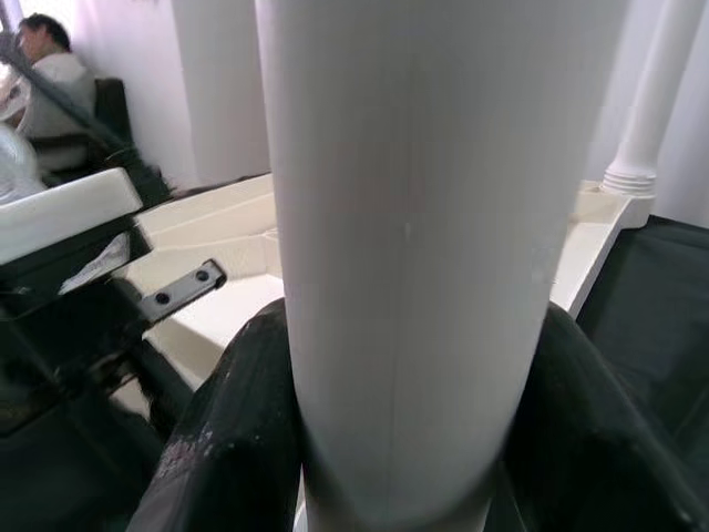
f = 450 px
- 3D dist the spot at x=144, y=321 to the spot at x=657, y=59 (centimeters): 52.7
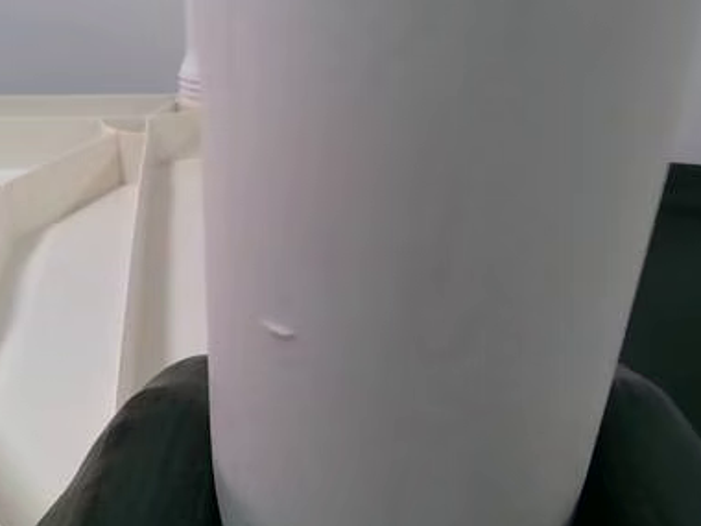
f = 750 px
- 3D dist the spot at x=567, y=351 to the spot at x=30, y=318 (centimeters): 27.4
